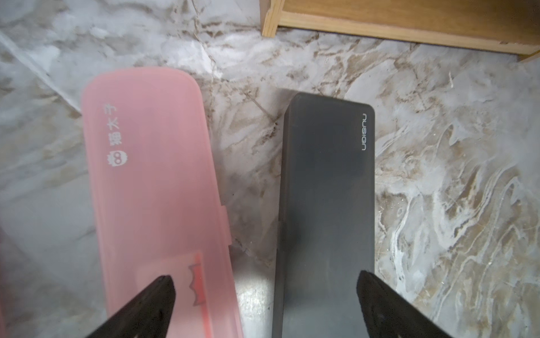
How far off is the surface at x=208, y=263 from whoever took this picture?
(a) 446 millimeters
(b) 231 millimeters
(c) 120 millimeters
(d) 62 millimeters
(c)
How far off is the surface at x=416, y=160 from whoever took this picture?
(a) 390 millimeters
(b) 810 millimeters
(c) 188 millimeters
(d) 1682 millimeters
(c)
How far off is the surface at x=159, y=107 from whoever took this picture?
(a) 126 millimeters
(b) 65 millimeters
(a)
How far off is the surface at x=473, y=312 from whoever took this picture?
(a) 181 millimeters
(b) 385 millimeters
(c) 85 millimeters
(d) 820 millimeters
(a)
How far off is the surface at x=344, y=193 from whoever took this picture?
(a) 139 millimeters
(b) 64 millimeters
(a)
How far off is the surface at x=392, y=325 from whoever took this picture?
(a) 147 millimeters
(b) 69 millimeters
(b)
